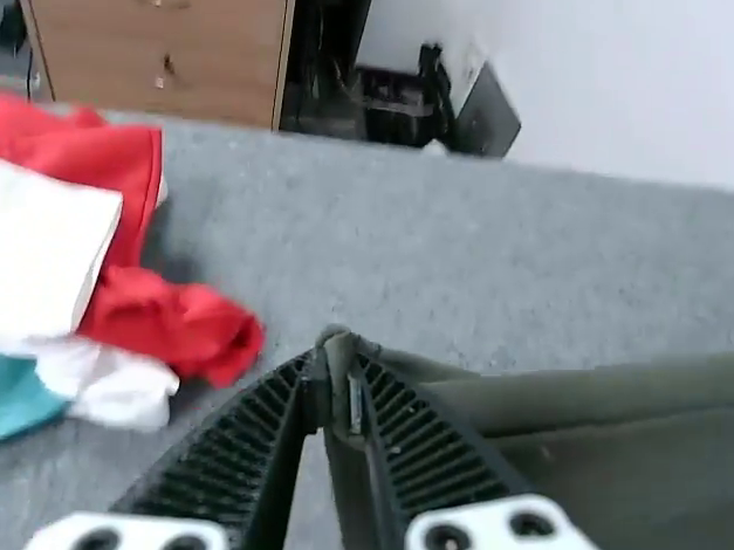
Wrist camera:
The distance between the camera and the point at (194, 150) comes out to 21.4 inches.
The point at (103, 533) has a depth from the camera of 2.8 inches.
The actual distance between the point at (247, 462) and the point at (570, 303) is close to 18.1 inches.
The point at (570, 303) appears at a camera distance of 19.7 inches.
